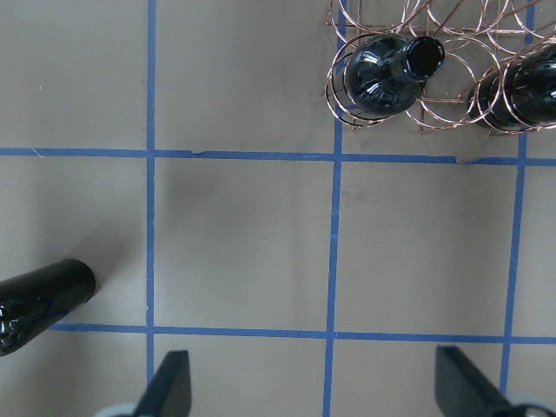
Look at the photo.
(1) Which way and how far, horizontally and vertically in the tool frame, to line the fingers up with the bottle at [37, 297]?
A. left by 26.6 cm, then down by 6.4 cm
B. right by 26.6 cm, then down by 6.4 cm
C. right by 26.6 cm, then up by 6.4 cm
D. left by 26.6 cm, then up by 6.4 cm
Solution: A.
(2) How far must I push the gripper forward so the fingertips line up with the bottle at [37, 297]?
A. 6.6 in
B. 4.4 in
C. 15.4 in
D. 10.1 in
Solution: D.
